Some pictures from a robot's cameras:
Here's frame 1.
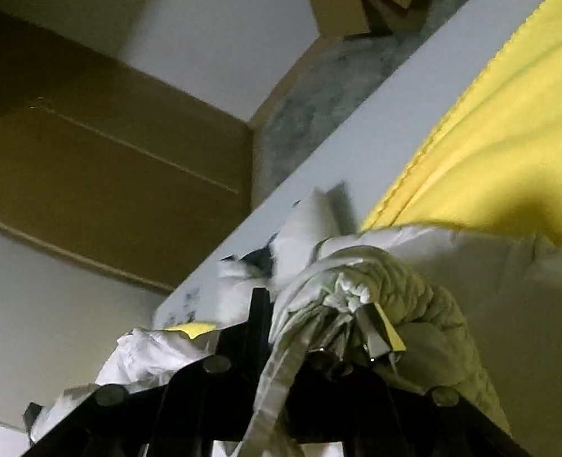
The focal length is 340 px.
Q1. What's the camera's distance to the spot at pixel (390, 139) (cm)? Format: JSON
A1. {"answer_cm": 31.9}

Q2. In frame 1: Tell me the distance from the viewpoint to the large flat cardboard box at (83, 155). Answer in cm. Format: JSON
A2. {"answer_cm": 104.4}

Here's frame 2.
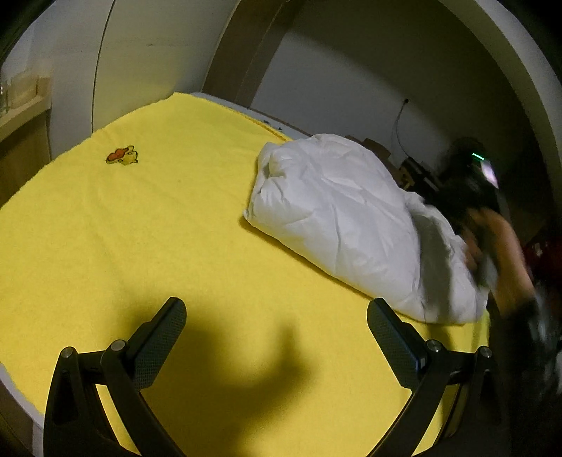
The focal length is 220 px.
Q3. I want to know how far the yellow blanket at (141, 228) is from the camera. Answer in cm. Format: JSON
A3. {"answer_cm": 22.2}

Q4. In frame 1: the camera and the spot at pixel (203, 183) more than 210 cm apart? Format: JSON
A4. {"answer": false}

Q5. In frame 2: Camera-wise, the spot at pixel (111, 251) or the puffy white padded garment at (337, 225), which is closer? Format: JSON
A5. {"answer": "spot at pixel (111, 251)"}

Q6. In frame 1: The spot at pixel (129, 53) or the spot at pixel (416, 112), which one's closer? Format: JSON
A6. {"answer": "spot at pixel (416, 112)"}

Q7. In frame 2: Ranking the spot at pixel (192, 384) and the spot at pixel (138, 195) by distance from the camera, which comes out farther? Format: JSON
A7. {"answer": "spot at pixel (138, 195)"}

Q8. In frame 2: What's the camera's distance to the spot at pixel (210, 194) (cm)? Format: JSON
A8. {"answer_cm": 30.7}

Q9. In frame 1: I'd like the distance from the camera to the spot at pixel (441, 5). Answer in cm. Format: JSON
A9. {"answer_cm": 85.3}

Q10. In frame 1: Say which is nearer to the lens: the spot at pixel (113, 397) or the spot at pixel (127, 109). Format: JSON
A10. {"answer": "spot at pixel (113, 397)"}

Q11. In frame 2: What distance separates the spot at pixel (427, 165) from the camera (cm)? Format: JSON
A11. {"answer_cm": 161.9}

